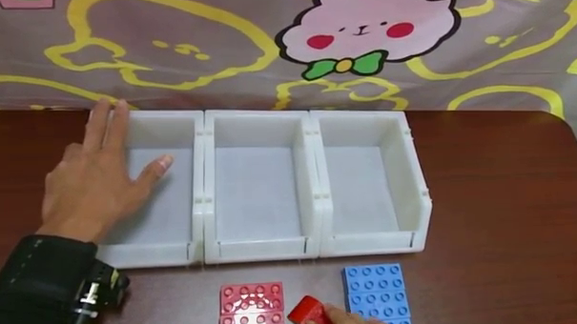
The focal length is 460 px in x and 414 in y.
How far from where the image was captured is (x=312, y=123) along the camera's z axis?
1.732ft

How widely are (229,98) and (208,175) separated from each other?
159 millimetres

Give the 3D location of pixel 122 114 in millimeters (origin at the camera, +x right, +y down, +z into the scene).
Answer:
(-180, -57, 500)

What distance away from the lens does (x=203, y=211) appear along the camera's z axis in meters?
0.457

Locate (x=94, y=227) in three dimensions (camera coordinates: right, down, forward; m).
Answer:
(-0.164, 0.061, 0.396)

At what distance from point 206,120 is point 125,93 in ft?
0.435

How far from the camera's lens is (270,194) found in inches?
22.06

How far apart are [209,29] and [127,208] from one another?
209 mm

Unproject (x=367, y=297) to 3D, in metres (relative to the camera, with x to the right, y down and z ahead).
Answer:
(0.085, 0.160, 0.488)

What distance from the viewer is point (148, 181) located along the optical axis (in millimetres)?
468

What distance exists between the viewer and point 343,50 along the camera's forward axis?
499mm

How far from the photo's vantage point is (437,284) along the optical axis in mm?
525

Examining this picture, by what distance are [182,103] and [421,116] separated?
1.165 feet

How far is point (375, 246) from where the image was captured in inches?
20.00

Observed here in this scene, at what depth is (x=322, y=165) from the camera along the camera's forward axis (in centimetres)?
49.7

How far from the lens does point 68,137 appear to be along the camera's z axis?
629mm
